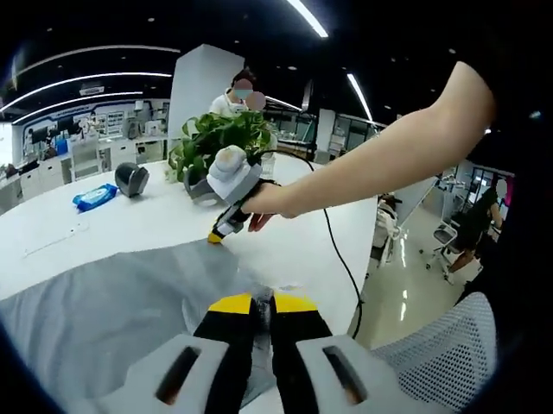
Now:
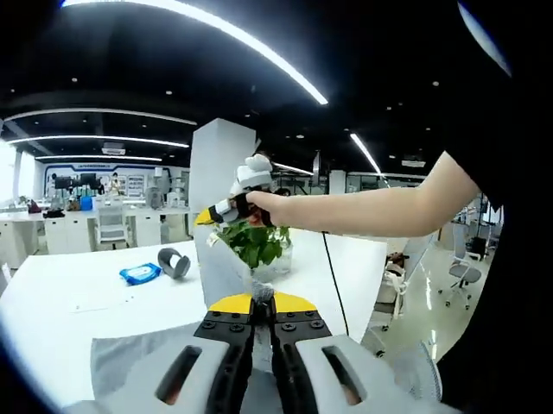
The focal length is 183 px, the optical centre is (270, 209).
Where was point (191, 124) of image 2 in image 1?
[174, 52]
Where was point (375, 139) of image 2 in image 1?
[372, 84]
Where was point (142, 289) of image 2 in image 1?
[94, 214]
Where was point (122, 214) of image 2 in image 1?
[96, 148]
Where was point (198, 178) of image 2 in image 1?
[178, 106]
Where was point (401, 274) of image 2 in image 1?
[394, 217]
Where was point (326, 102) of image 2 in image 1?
[326, 35]
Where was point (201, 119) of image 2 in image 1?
[185, 47]
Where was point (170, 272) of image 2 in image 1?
[126, 190]
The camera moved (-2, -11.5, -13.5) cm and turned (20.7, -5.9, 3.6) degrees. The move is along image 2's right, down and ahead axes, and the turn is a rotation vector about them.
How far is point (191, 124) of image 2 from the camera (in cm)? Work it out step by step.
In image 1: (174, 52)
Lens distortion: too large to triangulate
Estimated depth ≈ 383.3 cm
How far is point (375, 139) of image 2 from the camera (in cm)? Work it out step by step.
In image 1: (372, 84)
Lens distortion: too large to triangulate
Estimated depth ≈ 371.5 cm
